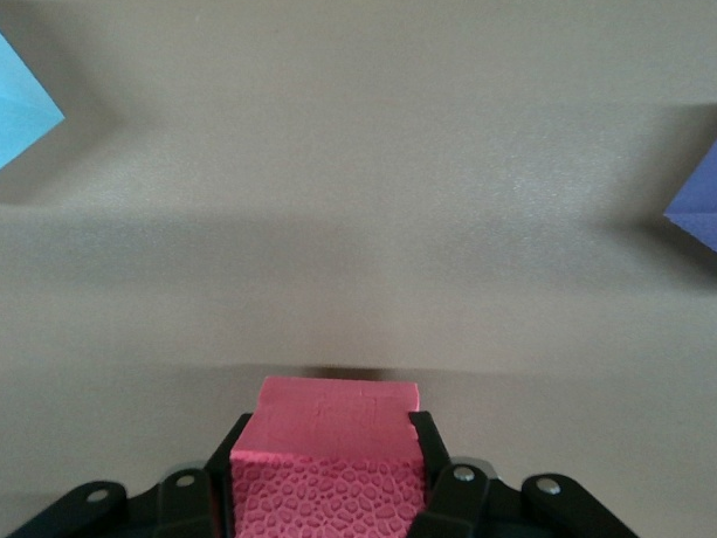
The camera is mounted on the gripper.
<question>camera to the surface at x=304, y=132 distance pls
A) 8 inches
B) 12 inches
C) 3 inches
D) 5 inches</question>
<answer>A</answer>
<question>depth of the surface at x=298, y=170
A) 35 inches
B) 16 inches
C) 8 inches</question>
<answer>C</answer>
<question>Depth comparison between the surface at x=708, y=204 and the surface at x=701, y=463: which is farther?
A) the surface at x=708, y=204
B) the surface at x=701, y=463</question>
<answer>B</answer>
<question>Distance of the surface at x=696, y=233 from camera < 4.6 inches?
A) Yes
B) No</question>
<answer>B</answer>
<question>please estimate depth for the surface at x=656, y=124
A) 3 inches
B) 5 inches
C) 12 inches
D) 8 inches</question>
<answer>D</answer>
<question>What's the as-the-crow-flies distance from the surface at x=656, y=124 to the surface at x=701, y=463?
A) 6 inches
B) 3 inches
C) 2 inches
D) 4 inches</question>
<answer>A</answer>
